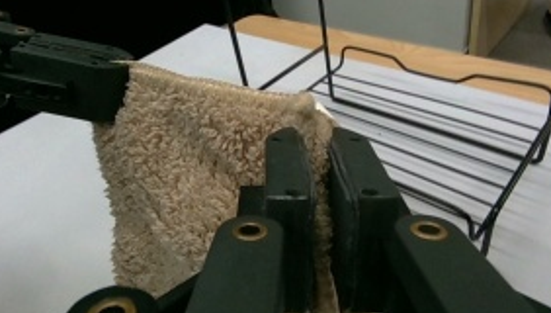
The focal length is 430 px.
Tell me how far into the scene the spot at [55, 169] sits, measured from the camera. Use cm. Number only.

43.2

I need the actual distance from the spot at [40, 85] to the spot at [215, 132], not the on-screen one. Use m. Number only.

0.074

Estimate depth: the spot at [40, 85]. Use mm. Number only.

151

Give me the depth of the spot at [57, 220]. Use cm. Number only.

37.3

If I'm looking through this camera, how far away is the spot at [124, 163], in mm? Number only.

160

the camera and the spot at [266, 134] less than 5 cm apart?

no

